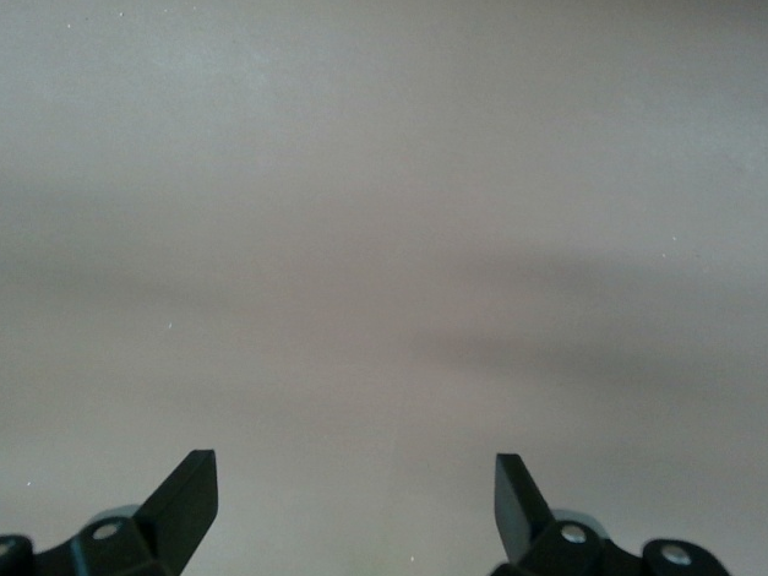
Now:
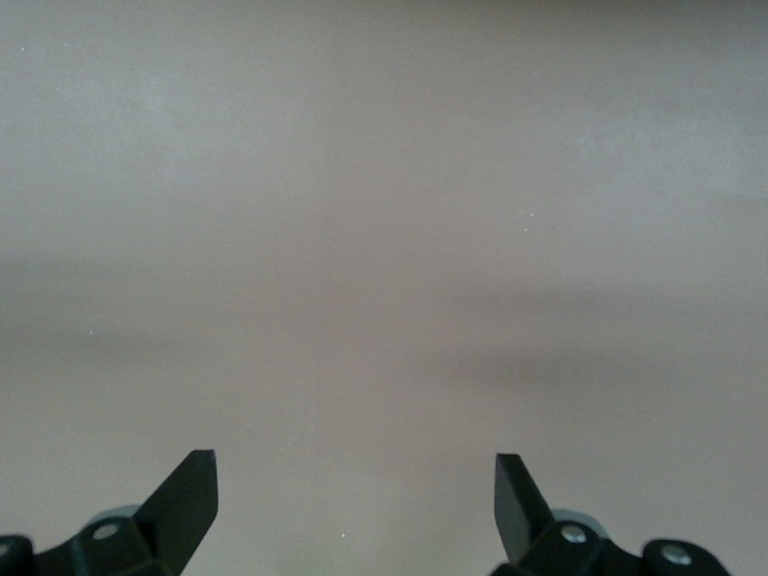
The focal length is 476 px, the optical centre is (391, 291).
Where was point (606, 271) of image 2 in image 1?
[753, 311]
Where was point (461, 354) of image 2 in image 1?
[566, 387]
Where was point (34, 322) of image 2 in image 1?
[113, 309]
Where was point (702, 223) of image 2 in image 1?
out of view
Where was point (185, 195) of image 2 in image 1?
[280, 187]
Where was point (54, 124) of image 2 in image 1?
[147, 99]
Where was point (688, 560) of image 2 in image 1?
on the gripper
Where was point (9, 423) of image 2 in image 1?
[82, 407]
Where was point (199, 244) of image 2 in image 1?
[290, 241]
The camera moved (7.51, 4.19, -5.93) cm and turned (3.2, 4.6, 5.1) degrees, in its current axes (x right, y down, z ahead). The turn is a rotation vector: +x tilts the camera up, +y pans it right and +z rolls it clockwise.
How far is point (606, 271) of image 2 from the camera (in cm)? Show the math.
Same point in image 1: (753, 311)
Lens distortion: small
Corrected for the turn = (753, 311) rotated by (-3.2, -4.6, -5.1) degrees = (698, 307)
Disparity in x = 698 - 606 = 92 px
Pixels from centre = 698 - 391 = 307 px
Depth = (focal length · move right - pixels from centre · move ahead) / disparity = (476 · 7.51 - 307 · (-5.93)) / 92 = (3574.76 - (-1820.51)) / 92 = 5395.27 / 92 = 58.6 cm
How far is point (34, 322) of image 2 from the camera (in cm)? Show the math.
Same point in image 1: (113, 309)
Lens distortion: small
Corrected for the turn = (113, 309) rotated by (-3.2, -4.6, -5.1) degrees = (62, 365)
Disparity in y = 365 - 322 = 43 px
Pixels from centre = 365 - 291 = 74 px
Depth = (focal length · move down - pixels from centre · move ahead) / disparity = (476 · 4.19 - 74 · (-5.93)) / 43 = (1994.44 - (-438.82)) / 43 = 2433.26 / 43 = 56.6 cm
